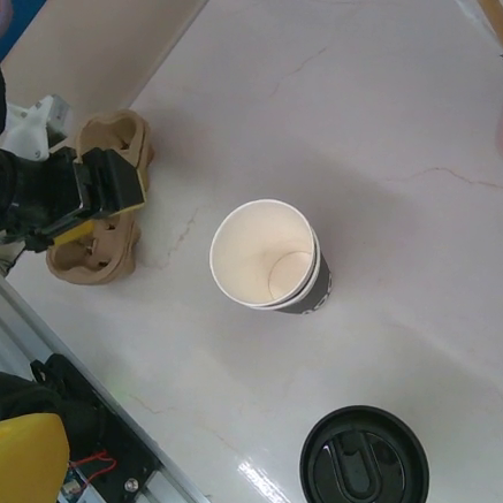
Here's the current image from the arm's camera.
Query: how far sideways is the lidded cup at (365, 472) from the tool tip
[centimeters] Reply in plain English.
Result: Maybe 5.2cm right.
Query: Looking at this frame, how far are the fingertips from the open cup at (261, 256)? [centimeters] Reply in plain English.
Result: The fingertips are 34.9cm from the open cup at (261, 256).
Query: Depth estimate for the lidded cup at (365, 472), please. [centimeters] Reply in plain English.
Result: The camera is 29.8cm from the lidded cup at (365, 472).
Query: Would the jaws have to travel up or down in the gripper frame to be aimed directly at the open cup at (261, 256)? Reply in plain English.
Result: In the gripper frame, pointing straight at the open cup at (261, 256) requires the gripper to move down.
